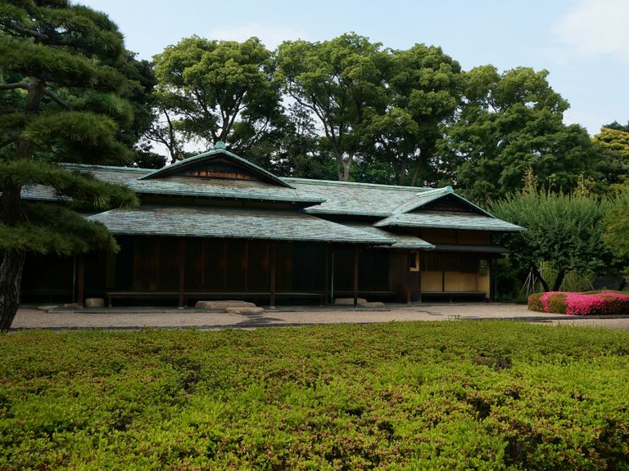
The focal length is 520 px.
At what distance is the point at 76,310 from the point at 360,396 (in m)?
13.6

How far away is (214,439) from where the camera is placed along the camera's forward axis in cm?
332

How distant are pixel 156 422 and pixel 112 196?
6564mm

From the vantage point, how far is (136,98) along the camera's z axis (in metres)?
33.8

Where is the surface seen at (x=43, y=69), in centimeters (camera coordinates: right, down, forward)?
(-441, -270, 837)

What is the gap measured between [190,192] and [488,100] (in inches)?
1147

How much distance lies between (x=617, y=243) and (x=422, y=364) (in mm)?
11645

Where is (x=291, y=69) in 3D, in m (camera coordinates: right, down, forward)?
(-1.66, -12.17, 38.10)

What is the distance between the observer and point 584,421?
13.0 feet

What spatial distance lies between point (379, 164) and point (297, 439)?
42193mm

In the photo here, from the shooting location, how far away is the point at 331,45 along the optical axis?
38.1 meters

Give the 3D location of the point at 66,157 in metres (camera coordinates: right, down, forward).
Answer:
(-4.67, -1.47, 9.69)

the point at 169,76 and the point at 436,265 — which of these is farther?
the point at 169,76

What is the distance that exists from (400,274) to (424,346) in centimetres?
1550

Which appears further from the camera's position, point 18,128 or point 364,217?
point 364,217

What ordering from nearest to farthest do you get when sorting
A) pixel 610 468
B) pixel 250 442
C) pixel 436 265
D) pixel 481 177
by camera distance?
pixel 250 442 < pixel 610 468 < pixel 436 265 < pixel 481 177

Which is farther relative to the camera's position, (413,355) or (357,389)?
(413,355)

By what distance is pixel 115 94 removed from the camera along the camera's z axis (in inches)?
368

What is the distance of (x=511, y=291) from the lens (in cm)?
2556

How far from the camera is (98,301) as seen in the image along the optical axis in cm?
1690

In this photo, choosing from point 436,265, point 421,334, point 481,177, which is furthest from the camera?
point 481,177

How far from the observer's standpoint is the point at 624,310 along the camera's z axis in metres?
17.9

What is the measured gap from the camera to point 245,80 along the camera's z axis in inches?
1378
